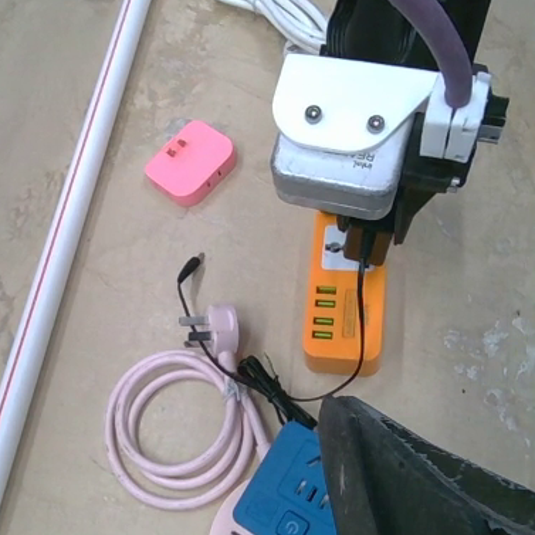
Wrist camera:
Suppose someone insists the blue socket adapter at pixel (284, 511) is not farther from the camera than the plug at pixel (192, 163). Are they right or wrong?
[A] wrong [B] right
[B]

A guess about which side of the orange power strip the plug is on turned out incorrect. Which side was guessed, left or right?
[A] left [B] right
[B]

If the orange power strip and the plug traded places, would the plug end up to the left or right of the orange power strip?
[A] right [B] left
[A]

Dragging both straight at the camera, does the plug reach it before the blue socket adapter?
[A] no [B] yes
[A]

